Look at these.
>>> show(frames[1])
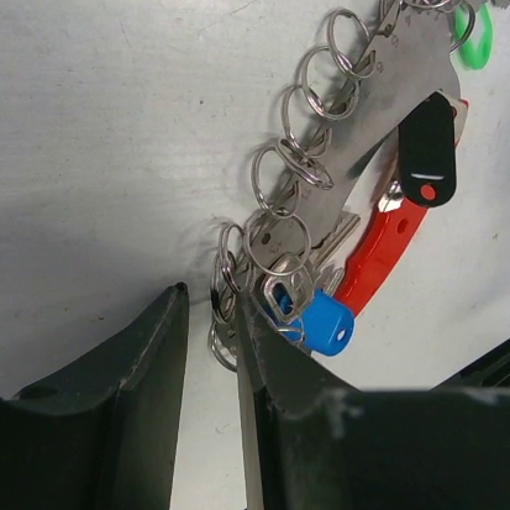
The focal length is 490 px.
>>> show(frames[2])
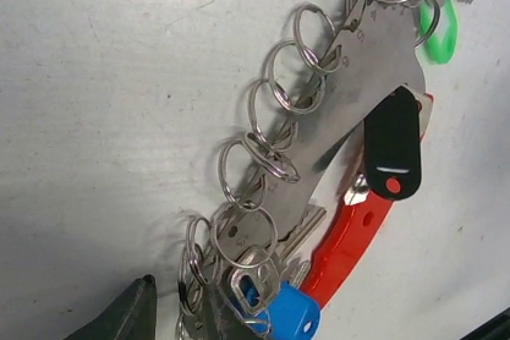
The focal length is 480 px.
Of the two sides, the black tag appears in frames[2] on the right.
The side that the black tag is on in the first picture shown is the right.
